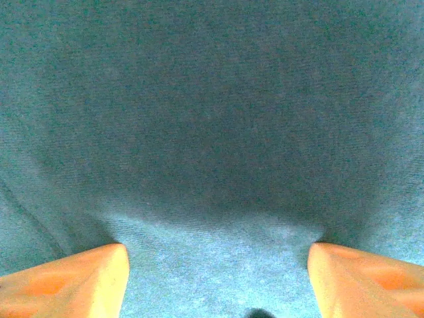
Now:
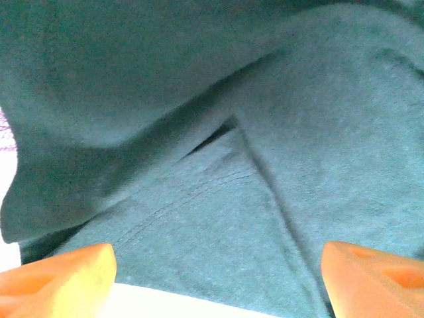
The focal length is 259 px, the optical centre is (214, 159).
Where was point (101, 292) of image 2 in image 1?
on the gripper
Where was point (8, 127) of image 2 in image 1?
out of view
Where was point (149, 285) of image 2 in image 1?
out of view
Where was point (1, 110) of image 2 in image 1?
out of view
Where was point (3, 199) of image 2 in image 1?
out of view
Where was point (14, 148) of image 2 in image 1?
out of view
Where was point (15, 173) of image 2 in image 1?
out of view
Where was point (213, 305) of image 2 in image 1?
out of view
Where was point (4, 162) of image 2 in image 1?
out of view
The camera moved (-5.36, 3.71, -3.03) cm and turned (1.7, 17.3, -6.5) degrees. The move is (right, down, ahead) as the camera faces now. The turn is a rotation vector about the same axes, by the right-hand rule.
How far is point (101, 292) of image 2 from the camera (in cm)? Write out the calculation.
Match in image 1: it moves with the camera, so can't triangulate
Depth ~ 8.2 cm
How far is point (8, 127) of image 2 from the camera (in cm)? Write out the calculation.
Match in image 1: out of view, so can't triangulate
Depth ~ 9.1 cm
